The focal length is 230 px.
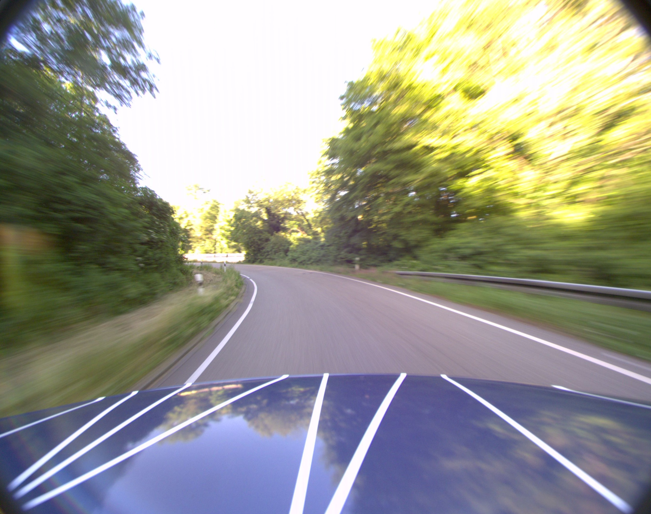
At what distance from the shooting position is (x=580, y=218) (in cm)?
883

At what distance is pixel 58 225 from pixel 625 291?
50.9ft

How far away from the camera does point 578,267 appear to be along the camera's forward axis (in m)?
6.86

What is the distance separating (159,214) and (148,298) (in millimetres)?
6111

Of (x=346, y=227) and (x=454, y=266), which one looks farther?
(x=346, y=227)

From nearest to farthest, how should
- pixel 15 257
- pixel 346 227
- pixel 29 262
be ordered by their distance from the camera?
pixel 15 257 < pixel 29 262 < pixel 346 227

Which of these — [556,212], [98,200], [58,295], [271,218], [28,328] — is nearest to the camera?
[28,328]

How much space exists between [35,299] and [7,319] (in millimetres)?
985

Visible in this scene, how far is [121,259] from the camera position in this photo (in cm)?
1028

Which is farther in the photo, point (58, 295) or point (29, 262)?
point (58, 295)

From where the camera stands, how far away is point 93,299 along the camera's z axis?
21.1ft

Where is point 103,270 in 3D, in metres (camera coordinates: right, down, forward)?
(-7.87, 0.39, 8.04)

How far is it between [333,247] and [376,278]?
10211 mm

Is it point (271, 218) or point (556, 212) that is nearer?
point (556, 212)

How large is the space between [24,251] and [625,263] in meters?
14.9

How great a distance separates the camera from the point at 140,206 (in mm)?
14764

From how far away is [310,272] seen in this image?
62.4 feet

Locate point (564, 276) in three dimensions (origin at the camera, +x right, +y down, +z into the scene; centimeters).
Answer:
(698, 51, 672)

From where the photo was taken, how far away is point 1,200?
5202mm

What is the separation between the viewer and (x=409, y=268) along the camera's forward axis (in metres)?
11.1

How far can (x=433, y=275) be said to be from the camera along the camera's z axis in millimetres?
9599

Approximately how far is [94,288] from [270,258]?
89.3 ft

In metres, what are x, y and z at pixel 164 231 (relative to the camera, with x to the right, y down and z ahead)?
(-9.65, -1.67, 13.56)
